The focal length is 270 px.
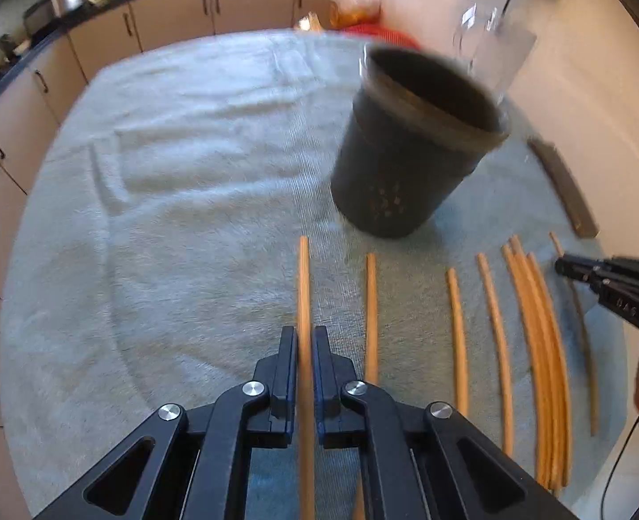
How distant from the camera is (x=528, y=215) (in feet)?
0.719

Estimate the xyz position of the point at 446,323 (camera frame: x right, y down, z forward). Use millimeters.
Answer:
(83, 41, 161)

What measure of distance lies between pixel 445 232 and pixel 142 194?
0.228 meters

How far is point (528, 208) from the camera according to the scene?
0.224m

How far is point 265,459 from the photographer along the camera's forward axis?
0.375 feet

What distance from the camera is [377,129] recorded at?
115 millimetres

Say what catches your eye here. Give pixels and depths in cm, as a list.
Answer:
- dark holder cup (413, 155): 11.3 cm

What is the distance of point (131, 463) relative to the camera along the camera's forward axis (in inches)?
1.50

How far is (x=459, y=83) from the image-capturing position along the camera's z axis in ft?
0.396

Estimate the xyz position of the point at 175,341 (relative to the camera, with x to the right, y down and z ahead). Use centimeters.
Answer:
(-8.0, 4.5, 13.2)

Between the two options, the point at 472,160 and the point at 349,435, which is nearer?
the point at 349,435

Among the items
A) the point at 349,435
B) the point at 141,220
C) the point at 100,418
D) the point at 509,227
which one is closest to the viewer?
the point at 349,435

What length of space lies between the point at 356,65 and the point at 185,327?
1.130 ft

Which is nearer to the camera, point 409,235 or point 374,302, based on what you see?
point 374,302

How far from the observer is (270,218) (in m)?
0.172

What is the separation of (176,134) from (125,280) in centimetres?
13.3

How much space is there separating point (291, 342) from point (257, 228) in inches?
3.36

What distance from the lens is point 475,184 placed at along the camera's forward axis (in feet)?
0.719
